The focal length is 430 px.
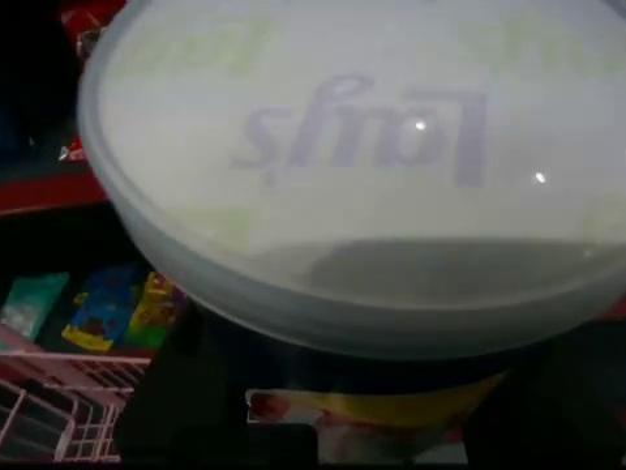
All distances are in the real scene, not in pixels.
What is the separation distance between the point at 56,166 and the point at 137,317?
395 mm

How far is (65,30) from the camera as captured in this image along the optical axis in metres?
0.602

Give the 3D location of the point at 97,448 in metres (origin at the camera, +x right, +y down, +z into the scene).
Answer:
(-0.339, 0.336, 0.655)

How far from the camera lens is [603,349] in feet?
3.597

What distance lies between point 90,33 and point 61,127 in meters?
0.141

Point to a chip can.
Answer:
[416,157]

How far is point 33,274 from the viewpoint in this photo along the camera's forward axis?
0.990 meters

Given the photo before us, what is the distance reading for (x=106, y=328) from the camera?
0.841m

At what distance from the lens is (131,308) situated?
87.0cm

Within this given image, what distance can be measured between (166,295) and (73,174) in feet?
1.289

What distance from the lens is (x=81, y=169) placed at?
21.27 inches

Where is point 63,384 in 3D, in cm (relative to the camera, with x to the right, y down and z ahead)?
(-36.9, 22.1, 61.8)

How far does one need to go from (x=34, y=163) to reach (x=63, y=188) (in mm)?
72

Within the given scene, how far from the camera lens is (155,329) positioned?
2.707 feet

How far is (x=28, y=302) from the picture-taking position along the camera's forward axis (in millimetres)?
914
